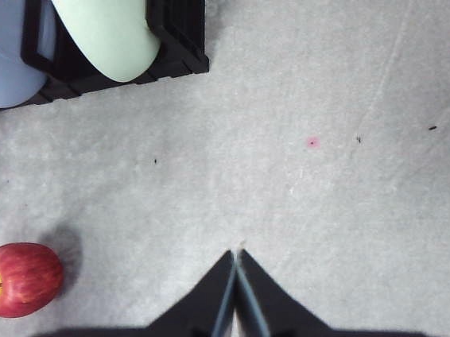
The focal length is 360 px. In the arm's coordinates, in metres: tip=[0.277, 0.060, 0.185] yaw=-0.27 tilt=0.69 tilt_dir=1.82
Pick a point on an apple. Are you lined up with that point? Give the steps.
Apple: at (21, 273)
Spot straight below the gripper: (317, 265)
Error right in the image ≈ -0.266 m
Error up in the image ≈ -0.009 m
Image right, in the arm's axes = (cos(yaw), sin(yaw)) = (cos(-0.27), sin(-0.27)) = (0.964, -0.267)
Image up, in the arm's axes = (-sin(yaw), cos(yaw)) = (0.267, 0.964)
Move = error right × image right + error up × image up = -0.266 × (0.964, -0.267) + (-0.009) × (0.267, 0.964) = (-0.259, 0.062) m
Target = tip + move = (0.277, 0.060) + (-0.259, 0.062) = (0.018, 0.122) m
Distance to move = √((-0.259)² + 0.062²) = 0.266 m
Lined up (within 0.02 m)? 0.266 ≥ 0.02, so no
